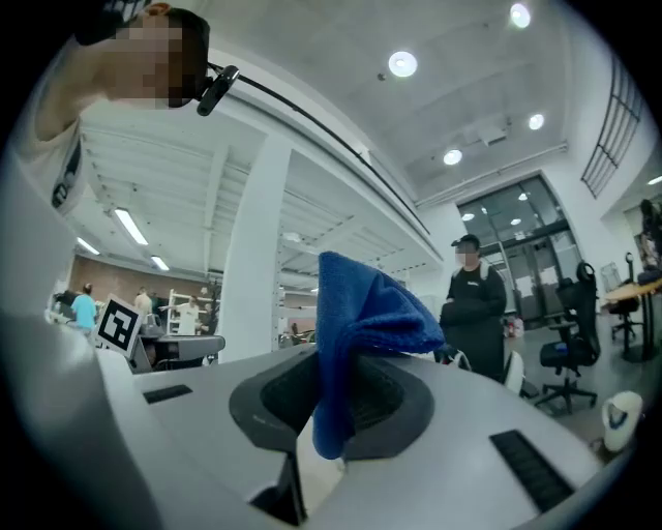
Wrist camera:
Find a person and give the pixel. <474, 301>
